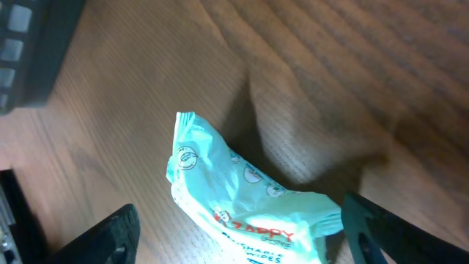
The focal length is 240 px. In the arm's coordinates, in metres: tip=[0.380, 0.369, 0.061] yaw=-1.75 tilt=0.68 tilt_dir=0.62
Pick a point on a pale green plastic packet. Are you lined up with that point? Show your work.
Pale green plastic packet: at (269, 222)
Spot straight below the gripper: (269, 196)
Offset right in the picture: about 0.005 m
Offset up in the picture: about -0.010 m
Picture right, in the arm's axes = (cos(yaw), sin(yaw)) = (cos(-1.75), sin(-1.75)) = (-0.178, -0.984)
Picture up, in the arm's axes = (-sin(yaw), cos(yaw)) = (0.984, -0.178)
Move = offset right * picture right + offset up * picture up = 0.005 * (-0.178, -0.984) + (-0.010) * (0.984, -0.178) = (-0.011, -0.003) m
Target = tip + move = (0.380, 0.369) + (-0.011, -0.003) = (0.369, 0.366) m
Length of the move = sqrt((-0.011)^2 + (-0.003)^2) = 0.011 m
Lined up (within 0.02 m)? 0.011 < 0.02, so yes
